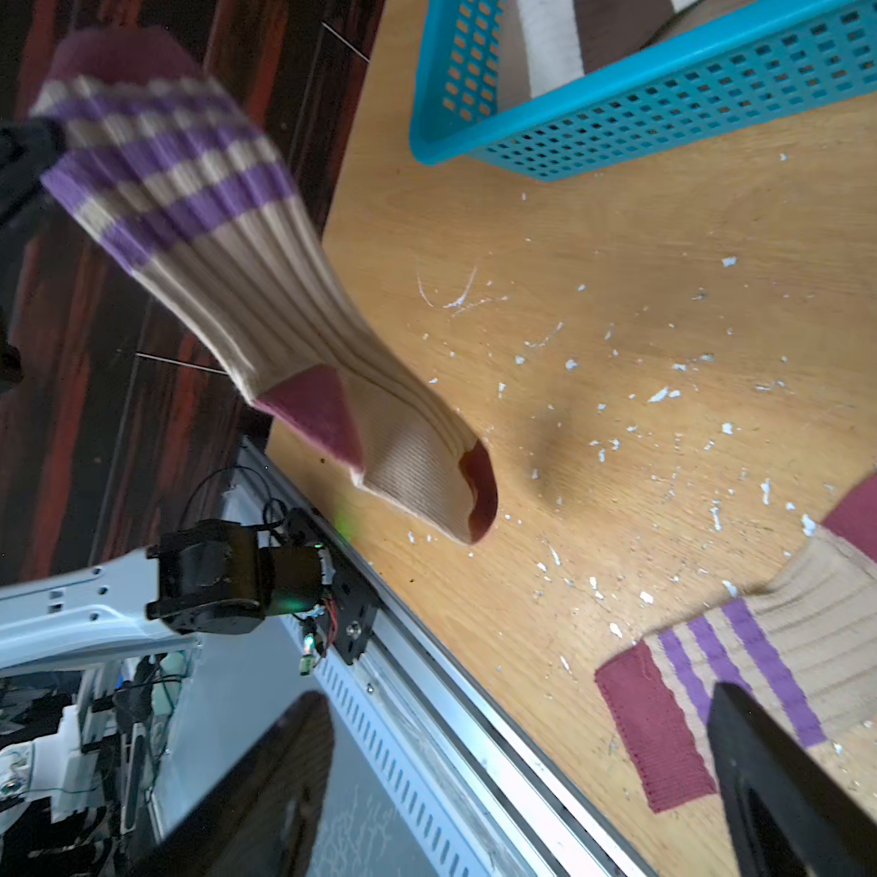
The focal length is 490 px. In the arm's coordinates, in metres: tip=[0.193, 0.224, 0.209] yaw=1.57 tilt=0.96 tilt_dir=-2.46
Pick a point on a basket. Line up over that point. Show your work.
Basket: at (779, 59)
Going straight down, the gripper lands at: (774, 623)
Offset right in the image: about 0.041 m
Offset up in the image: about 0.229 m
Image right, in the arm's axes = (cos(yaw), sin(yaw)) = (cos(1.57), sin(1.57)) = (0.001, 1.000)
Image up, in the arm's axes = (-sin(yaw), cos(yaw)) = (-1.000, 0.001)
Move = offset right * image right + offset up * image up = 0.041 * (0.001, 1.000) + 0.229 * (-1.000, 0.001) = (-0.229, 0.041) m
New position = tip + move = (0.193, 0.224) + (-0.229, 0.041) = (-0.036, 0.265) m
Length of the move = sqrt((-0.229)^2 + 0.041^2) = 0.233 m
Lined up already (within 0.02 m)? 0.233 >= 0.02, so no
